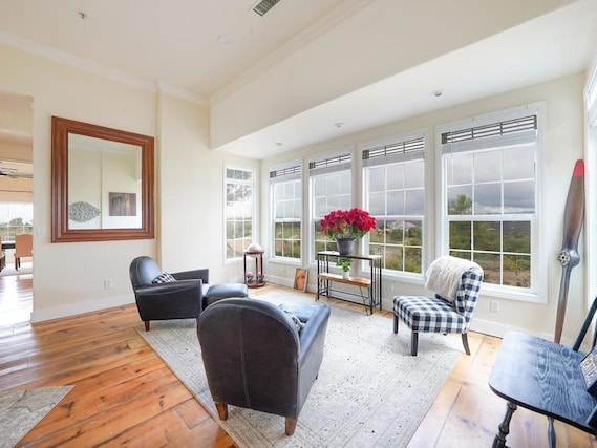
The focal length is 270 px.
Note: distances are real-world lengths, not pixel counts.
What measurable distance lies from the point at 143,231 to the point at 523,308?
194 inches

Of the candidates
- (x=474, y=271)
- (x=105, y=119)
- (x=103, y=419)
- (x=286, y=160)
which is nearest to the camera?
(x=103, y=419)

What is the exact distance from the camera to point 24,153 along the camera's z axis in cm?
575

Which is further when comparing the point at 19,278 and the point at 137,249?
the point at 19,278

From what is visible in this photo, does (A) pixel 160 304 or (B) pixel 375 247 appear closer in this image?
(A) pixel 160 304

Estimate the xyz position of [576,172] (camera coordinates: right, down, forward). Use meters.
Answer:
(2.45, -0.45, 2.44)

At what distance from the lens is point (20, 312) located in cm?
366

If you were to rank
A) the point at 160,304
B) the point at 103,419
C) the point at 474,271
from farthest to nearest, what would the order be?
the point at 160,304
the point at 474,271
the point at 103,419

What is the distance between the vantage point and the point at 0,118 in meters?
4.36

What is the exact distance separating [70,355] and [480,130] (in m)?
4.76

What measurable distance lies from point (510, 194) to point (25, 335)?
5.47 meters

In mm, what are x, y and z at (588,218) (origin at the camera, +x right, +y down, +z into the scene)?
(2498, -46, 2384)

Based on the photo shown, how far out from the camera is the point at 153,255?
432 cm

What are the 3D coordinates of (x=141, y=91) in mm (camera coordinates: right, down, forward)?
(-2414, -2027, 4105)

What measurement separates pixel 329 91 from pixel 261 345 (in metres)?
2.63

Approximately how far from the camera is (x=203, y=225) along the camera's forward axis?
15.6ft

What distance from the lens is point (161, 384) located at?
2.08m

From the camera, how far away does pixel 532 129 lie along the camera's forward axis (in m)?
2.72

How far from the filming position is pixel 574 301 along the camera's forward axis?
8.26 ft

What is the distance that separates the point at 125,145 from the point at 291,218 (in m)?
2.93

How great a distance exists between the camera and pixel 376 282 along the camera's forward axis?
3.87m

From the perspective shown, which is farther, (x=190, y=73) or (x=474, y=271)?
(x=190, y=73)

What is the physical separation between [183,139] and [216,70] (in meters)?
1.25
